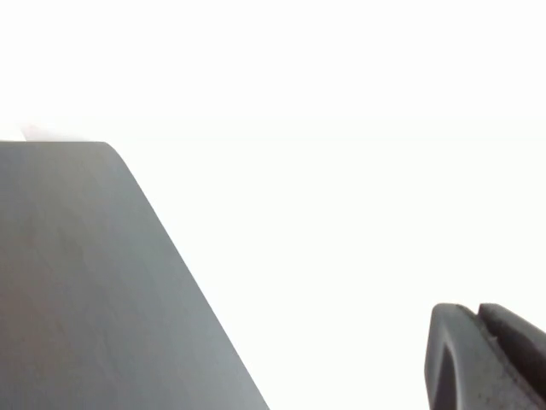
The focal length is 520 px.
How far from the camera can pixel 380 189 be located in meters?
0.597

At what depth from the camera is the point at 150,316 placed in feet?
1.348

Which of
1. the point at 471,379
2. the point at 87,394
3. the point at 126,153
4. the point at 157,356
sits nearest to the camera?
the point at 471,379

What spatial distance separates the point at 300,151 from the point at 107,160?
0.665 ft

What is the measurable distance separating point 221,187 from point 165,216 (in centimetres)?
7.0

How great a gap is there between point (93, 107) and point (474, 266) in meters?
0.469

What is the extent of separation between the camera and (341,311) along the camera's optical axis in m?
0.631

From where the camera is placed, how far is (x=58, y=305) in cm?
29.4

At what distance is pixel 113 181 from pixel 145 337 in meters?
0.175

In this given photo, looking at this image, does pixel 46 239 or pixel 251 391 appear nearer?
pixel 46 239

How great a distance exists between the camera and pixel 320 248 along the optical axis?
23.96 inches

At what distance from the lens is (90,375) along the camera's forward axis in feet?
0.944

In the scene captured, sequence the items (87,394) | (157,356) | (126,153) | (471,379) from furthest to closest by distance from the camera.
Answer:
(126,153) > (157,356) > (87,394) > (471,379)

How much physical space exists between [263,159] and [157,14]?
0.179 m

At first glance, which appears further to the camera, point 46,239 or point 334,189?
point 334,189

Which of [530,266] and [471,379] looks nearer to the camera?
[471,379]

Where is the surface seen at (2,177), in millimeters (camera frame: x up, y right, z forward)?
(19, -163, 312)

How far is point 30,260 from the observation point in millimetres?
292

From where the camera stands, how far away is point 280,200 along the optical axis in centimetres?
58.6

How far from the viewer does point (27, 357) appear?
0.245 meters

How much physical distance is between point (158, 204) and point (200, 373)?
19.9 centimetres

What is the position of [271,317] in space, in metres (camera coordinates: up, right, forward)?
(-0.129, -0.004, 0.624)

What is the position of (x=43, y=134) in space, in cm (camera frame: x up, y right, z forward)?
(7.6, -23.5, 53.0)
